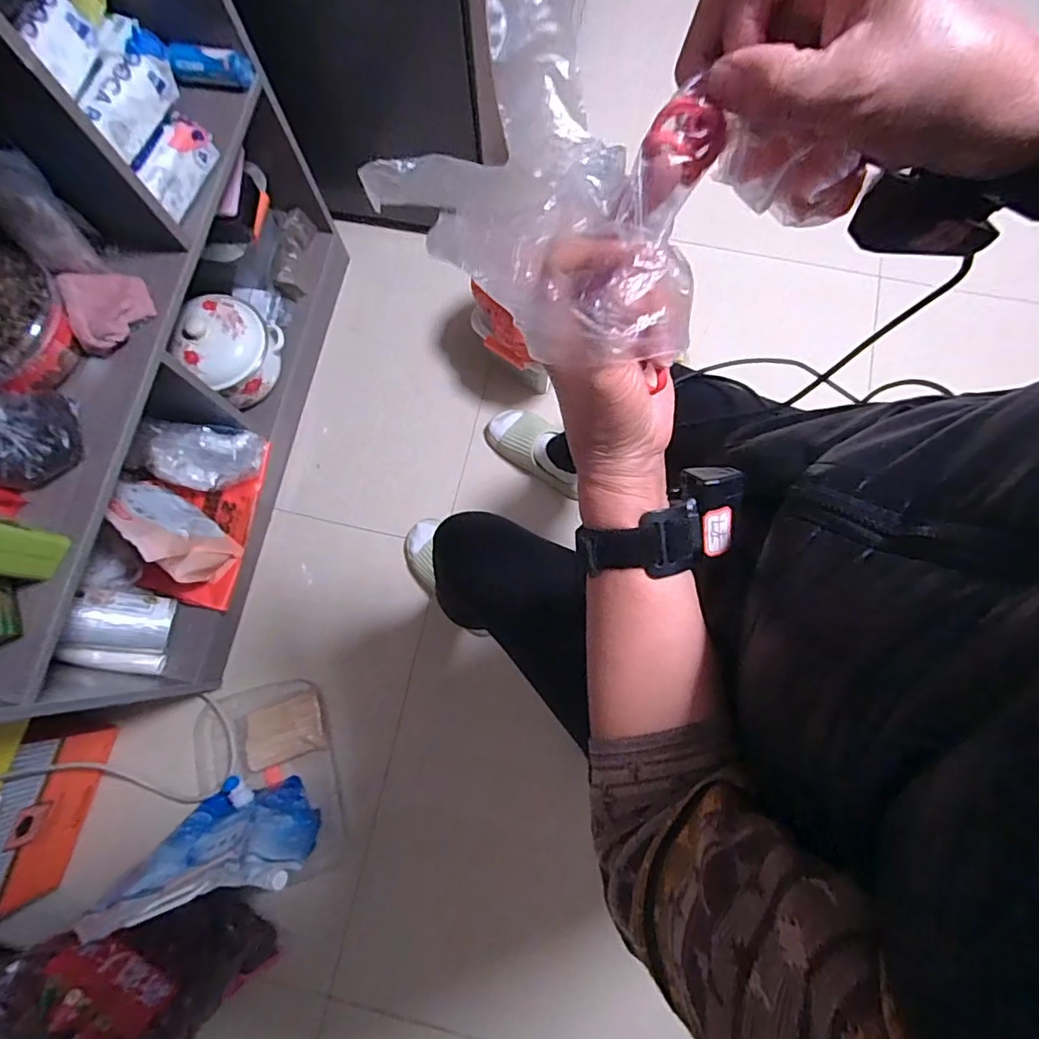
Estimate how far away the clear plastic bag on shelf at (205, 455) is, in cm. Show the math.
Edge pixels: (129, 451), (261, 464)
Physical size: about 23.0 cm
Apparent size = sqrt((261 - 129)^2 + (464 - 451)^2) = 133 px
Focal length: about 540 px
Depth = focal length * physical size / apparent size = 540 * 23.0 / 133 = 93.4 cm
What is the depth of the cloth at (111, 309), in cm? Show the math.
Edge pixels: (64, 311), (156, 311)
Physical size: about 11.8 cm
Apparent size = 156 - 64 = 92 px
Depth = focal length * physical size / apparent size = 540 * 11.8 / 92 = 69.3 cm
